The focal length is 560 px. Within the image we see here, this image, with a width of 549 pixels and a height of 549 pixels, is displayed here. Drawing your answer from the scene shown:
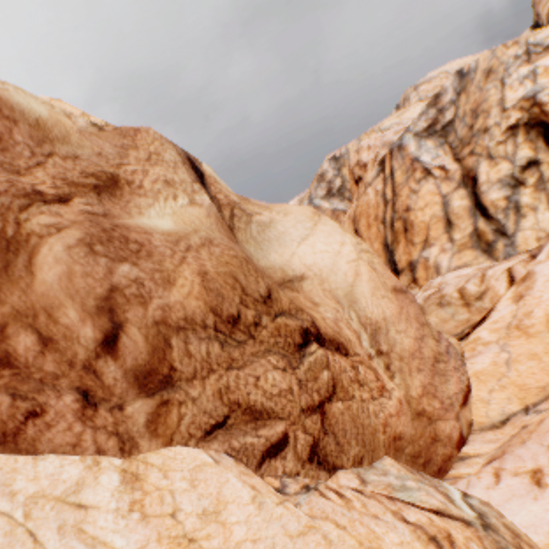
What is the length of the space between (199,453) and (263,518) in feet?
5.23

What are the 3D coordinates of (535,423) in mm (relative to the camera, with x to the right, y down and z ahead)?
(6049, 3548, 13369)

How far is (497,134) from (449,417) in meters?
19.7

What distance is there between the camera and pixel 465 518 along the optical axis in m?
9.08

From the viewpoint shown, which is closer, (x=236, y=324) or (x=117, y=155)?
(x=236, y=324)

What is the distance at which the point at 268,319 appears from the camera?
34.3 ft

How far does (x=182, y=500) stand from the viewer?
7346 mm

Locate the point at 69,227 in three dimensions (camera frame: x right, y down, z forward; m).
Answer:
(-3.28, -0.70, 8.95)

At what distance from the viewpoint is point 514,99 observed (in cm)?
2963

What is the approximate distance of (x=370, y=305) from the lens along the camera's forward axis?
42.0 feet

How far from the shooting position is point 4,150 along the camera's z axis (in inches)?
386

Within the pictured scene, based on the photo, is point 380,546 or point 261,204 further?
point 261,204

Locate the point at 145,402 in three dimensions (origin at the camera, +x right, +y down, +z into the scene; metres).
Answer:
(-1.98, 1.95, 8.23)

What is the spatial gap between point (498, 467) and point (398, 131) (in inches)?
1254

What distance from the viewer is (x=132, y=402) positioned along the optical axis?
8.13 metres

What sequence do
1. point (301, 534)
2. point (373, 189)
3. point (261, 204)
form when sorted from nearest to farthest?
point (301, 534)
point (261, 204)
point (373, 189)

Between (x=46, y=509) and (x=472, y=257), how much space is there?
26392 millimetres

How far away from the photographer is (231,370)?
9.44 metres

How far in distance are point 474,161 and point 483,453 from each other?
1932 centimetres

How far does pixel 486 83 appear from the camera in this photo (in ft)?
104

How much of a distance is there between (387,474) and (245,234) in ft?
19.4

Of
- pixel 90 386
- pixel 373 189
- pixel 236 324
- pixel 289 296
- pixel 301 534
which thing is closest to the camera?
pixel 301 534

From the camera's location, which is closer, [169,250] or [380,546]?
[380,546]
